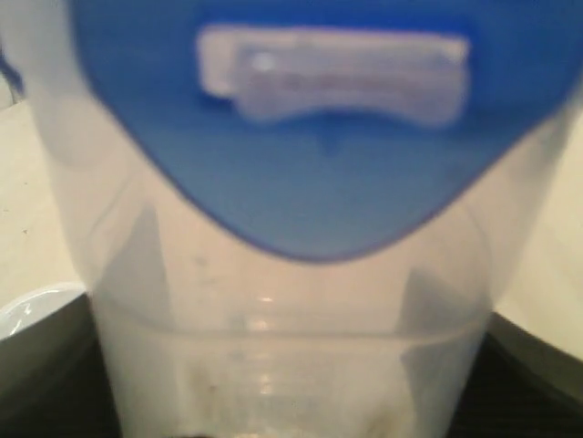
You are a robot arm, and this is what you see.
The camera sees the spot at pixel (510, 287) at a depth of 0.266 m.
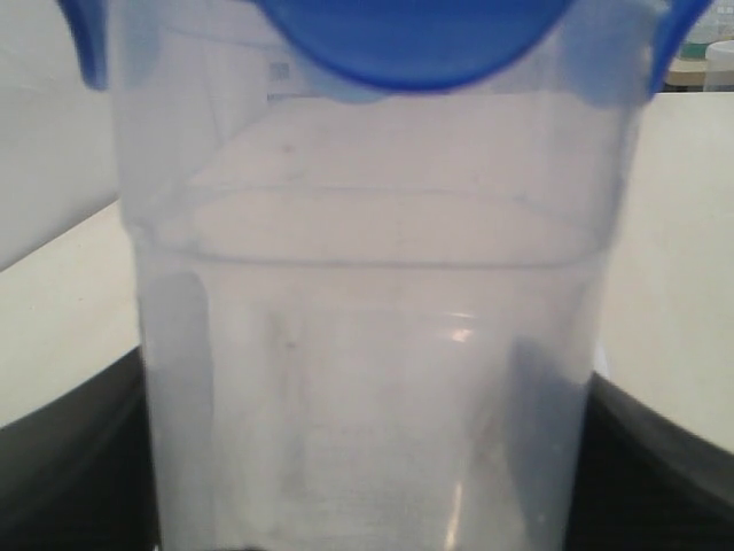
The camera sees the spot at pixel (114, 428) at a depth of 0.079 m.
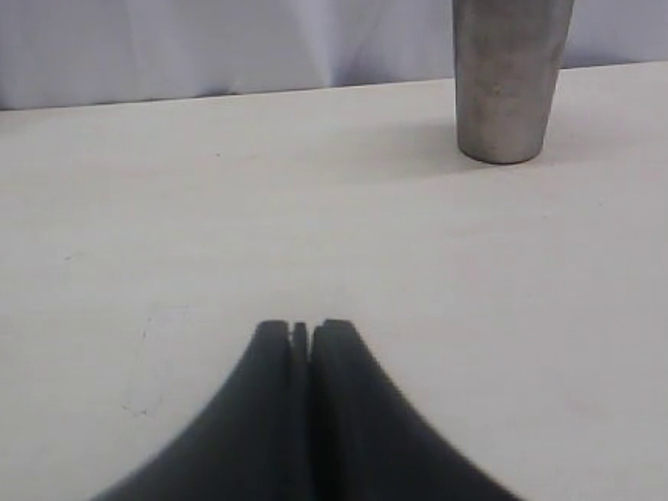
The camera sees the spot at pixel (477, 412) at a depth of 0.367 m.
